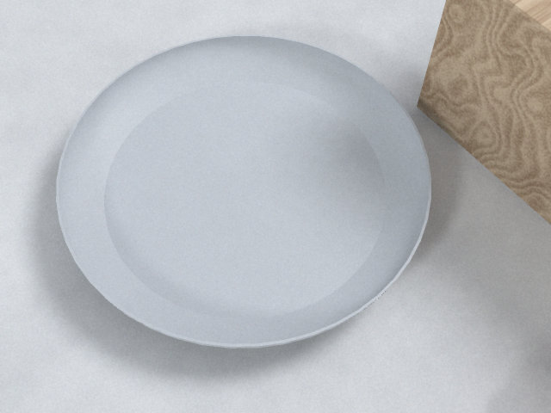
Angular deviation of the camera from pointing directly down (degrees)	32
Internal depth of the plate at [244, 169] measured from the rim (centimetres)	1.4
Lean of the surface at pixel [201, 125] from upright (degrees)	90
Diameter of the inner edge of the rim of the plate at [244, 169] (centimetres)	14.8
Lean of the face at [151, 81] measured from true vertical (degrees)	52
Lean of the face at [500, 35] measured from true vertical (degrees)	0
